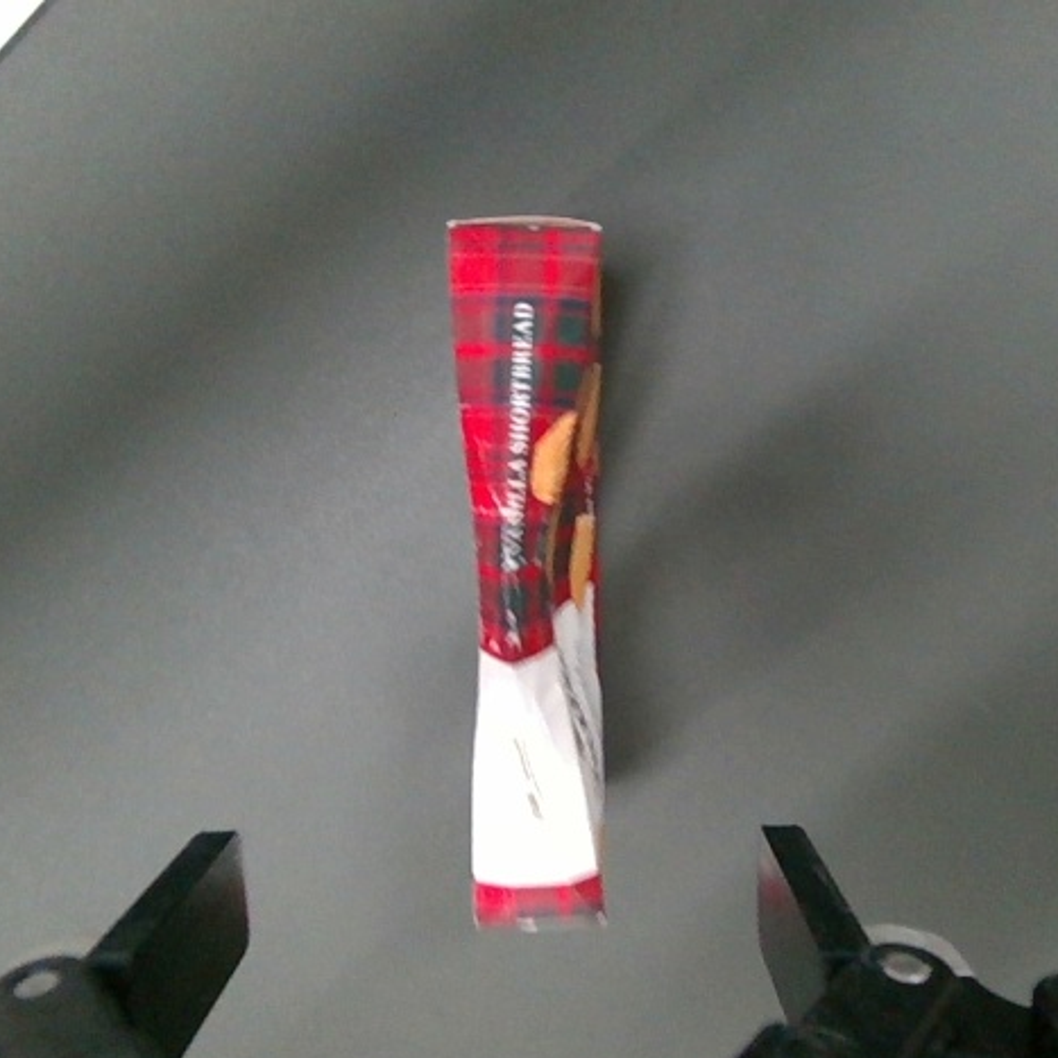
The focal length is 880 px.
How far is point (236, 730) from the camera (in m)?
0.365
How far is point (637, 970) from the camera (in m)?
0.387
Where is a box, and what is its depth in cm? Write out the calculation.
Position in the image: (533, 567)
Endpoints: (524, 218), (527, 927)
Size in pixels = sqrt((527 - 524)**2 + (927 - 218)**2) = 709 px
True size ~ 20.7 cm
Distance = focal length * true size / size in pixels = 880 * 20.7 / 709 = 25.7 cm
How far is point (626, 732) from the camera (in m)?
0.367
